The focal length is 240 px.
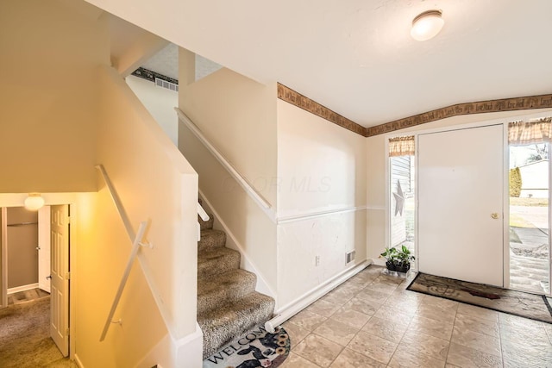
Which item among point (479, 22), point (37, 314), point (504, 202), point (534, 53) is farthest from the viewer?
point (37, 314)

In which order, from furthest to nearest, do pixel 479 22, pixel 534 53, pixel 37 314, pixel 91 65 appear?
1. pixel 37 314
2. pixel 91 65
3. pixel 534 53
4. pixel 479 22

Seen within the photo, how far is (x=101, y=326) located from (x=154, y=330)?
1297 millimetres

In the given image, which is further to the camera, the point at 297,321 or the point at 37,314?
the point at 37,314

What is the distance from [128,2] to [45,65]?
5.25 feet

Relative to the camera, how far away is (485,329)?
2223mm

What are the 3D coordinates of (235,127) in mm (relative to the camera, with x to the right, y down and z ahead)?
(-467, -653, 2762)

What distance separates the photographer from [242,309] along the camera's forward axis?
2119mm

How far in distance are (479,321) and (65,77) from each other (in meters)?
4.72

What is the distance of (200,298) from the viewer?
6.57 feet

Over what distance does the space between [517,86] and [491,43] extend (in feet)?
4.28

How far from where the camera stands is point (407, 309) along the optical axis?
2584mm

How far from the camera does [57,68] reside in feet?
7.38

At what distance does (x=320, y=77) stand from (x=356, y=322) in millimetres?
2451

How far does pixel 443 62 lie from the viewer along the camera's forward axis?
215cm

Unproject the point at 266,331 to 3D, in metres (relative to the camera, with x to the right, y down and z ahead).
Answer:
(-0.08, 1.36, 2.19)

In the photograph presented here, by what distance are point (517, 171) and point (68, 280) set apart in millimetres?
5864

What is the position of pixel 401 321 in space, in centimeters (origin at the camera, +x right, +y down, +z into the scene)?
(125, 137, 237)

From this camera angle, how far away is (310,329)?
87.8 inches

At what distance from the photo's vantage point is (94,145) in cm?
250

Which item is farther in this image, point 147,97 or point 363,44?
point 147,97

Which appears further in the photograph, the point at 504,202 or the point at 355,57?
the point at 504,202

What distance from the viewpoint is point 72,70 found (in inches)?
91.8
